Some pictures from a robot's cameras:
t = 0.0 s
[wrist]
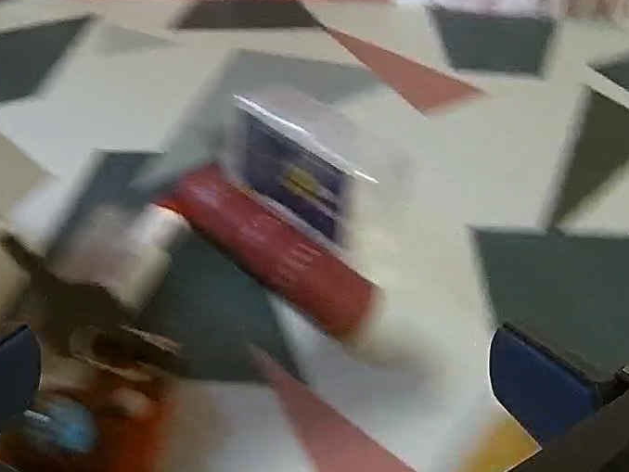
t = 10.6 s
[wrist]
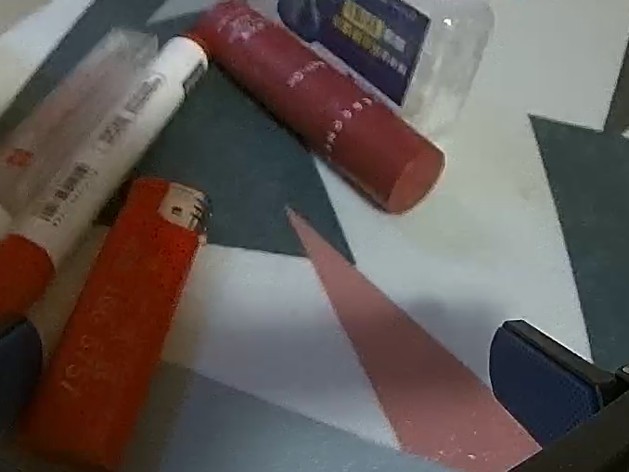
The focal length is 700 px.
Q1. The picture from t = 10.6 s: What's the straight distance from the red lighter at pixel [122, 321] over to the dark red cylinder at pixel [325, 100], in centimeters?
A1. 9.7

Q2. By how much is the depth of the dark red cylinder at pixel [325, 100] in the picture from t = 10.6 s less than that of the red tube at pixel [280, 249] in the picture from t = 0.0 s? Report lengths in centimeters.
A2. 4.4

